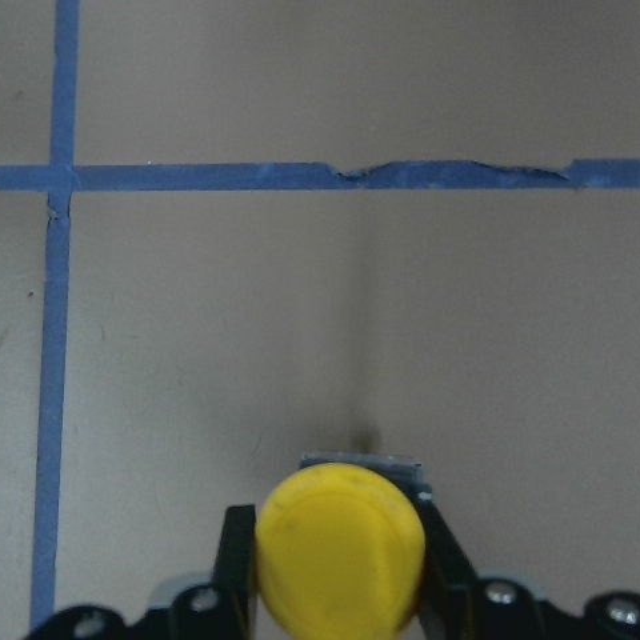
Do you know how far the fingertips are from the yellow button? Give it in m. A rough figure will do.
0.03 m.
